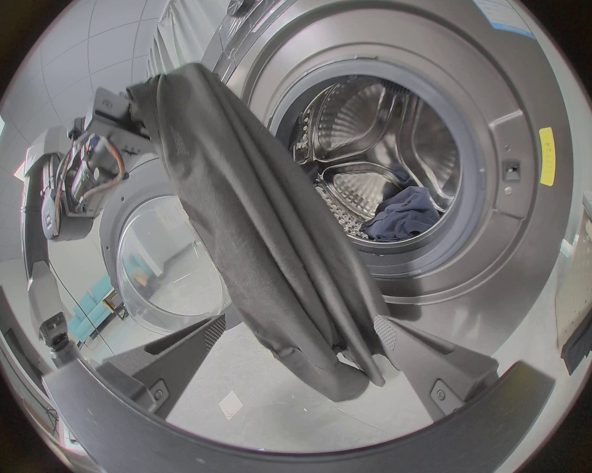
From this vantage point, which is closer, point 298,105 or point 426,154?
point 298,105

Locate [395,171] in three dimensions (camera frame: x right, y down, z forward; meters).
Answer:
(0.271, -0.177, 0.376)

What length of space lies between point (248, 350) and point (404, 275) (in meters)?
0.629

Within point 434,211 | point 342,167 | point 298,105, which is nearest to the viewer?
point 298,105

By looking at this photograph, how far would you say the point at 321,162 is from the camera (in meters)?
0.526

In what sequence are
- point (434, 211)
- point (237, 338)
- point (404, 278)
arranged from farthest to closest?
1. point (237, 338)
2. point (434, 211)
3. point (404, 278)

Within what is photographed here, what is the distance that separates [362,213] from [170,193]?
55.1cm

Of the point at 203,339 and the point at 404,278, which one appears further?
the point at 404,278

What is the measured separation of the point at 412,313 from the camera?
0.816 ft

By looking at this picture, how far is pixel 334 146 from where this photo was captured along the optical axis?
470 mm

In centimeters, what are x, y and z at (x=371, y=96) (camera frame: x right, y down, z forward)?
(19.7, -36.3, 30.9)

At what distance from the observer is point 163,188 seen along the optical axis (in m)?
0.253

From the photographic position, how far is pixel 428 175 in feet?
1.076

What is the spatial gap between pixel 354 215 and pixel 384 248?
0.264 m

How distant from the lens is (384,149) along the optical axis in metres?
0.361

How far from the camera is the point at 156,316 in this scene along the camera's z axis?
0.969 feet

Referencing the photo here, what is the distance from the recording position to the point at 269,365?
1.513ft

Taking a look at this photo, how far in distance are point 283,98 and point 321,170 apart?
389mm

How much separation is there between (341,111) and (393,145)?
0.612ft

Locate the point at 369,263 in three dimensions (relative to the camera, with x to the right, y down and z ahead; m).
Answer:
(0.139, 0.053, 0.284)

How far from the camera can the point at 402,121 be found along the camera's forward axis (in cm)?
29.2

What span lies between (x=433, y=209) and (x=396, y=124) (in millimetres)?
225

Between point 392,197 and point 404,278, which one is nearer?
point 404,278
